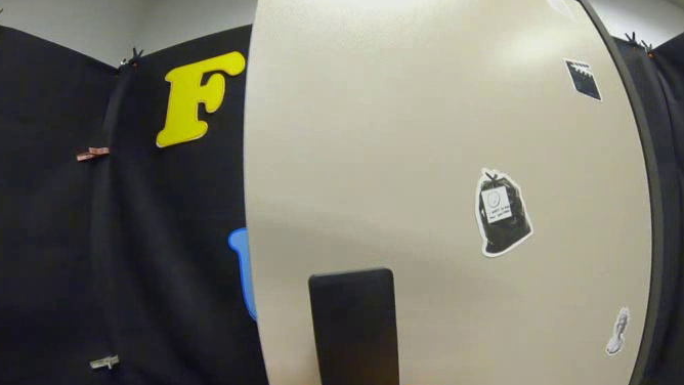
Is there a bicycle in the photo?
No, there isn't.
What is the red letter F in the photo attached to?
The F is yellow, on black fabric.
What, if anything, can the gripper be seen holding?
Nothing that can be seen.
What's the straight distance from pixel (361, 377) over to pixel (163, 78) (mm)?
1039
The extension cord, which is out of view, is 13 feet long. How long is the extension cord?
The extension cord is 13 feet long.
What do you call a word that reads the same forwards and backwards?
A palindrome
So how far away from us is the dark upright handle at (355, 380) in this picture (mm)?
95
